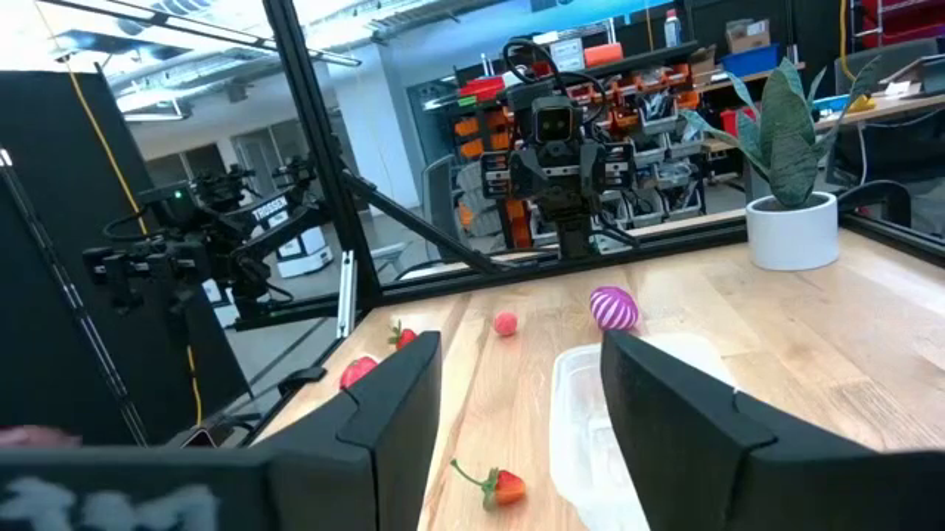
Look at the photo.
Would the magenta white-striped ball need a longer hook than the tiny red strawberry at <504, 486> to pull it in to the camera?
yes

Swiping the magenta white-striped ball away from the gripper: left or right, from the camera's view?
right

If the gripper always grabs whichever remaining object is closest to the camera, would it grab the magenta white-striped ball earlier than the tiny red strawberry at <504, 486>?
no

